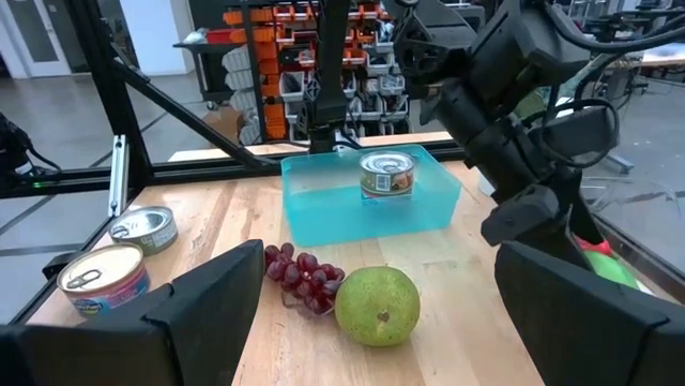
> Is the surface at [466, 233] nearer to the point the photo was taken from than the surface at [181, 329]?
no
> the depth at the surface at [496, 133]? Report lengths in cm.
30.4 centimetres
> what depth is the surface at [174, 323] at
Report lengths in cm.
6.1 centimetres
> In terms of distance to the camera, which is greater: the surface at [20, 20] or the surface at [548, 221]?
the surface at [20, 20]
